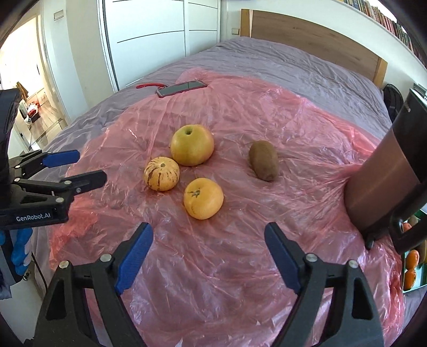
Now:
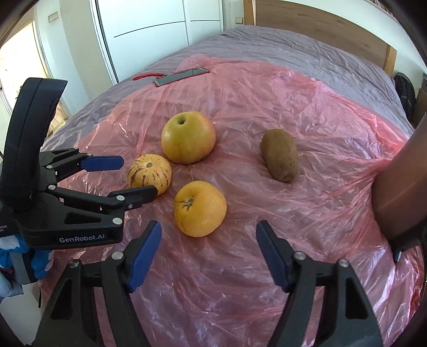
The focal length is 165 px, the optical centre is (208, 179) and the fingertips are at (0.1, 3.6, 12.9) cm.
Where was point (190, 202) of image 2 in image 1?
[197, 193]
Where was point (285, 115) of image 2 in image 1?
[270, 129]
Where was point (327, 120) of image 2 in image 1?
[306, 133]
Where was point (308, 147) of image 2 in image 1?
[287, 155]
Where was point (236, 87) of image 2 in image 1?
[230, 103]
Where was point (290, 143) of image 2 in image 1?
[272, 152]
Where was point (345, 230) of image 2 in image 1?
[316, 218]
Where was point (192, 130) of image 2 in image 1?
[196, 139]
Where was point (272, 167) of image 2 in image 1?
[258, 170]
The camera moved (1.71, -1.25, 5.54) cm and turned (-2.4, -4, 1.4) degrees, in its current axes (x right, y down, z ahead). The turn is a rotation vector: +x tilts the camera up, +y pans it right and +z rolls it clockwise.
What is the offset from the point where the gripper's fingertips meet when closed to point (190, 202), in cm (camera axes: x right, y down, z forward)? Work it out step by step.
Match in image 1: (197, 193)
Lens distortion: small
Corrected for the turn = (197, 193) rotated by (2.4, 4, -1.4) degrees = (209, 186)
Parallax in x = 209 - 190 = 19 px
Pixels from centre = 209 - 208 = 1 px
Depth = (focal length * move right - pixels from centre * move ahead) / parallax = (165 * 1.71 - 1 * 5.54) / 19 = (282.15 - 5.54) / 19 = 276.61 / 19 = 14.6 cm
Right of the camera = (x - centre x) * depth / focal length = (190 - 208) * 14.6 / 165 = -1.6 cm
Down from the camera = (y - centre y) * depth / focal length = (202 - 179) * 14.6 / 165 = 2.0 cm
Offset = (right, down, depth) - fingertips = (-1.6, 2.0, 14.6) - (0.1, 3.6, 12.9) = (-1.7, -1.6, 1.7) cm
Between the fingers? no
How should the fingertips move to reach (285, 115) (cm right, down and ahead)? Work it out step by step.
Match in image 1: (270, 129)
Lens distortion: too large to triangulate
Estimated depth: about 22.3 cm
Right of the camera: about 12.0 cm
Down from the camera: about -10.0 cm
Offset = (right, down, depth) - fingertips = (12.0, -10.0, 22.3) - (0.1, 3.6, 12.9) = (11.9, -13.6, 9.4) cm
Between the fingers? no
